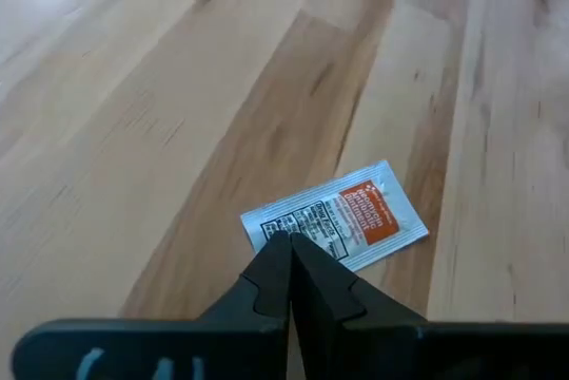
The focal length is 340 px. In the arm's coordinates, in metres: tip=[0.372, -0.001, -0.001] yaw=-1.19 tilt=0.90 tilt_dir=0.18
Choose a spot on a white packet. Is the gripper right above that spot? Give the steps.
White packet: pixel (354, 214)
Spot straight below the gripper: (292, 253)
Offset right in the image ~ 0.020 m
Offset up in the image ~ 0.013 m
Image right, in the arm's axes = (cos(yaw), sin(yaw)) = (cos(-1.19), sin(-1.19)) = (0.372, -0.928)
Image up, in the arm's axes = (-sin(yaw), cos(yaw)) = (0.928, 0.372)
Move = offset right * image right + offset up * image up = 0.020 * (0.372, -0.928) + 0.013 * (0.928, 0.372) = (0.020, -0.014) m
Target = tip + move = (0.372, -0.001) + (0.020, -0.014) = (0.392, -0.015) m
Distance to move = sqrt(0.020**2 + (-0.014)**2) = 0.024 m
Lined up (within 0.02 m)? 0.024 >= 0.02, so no
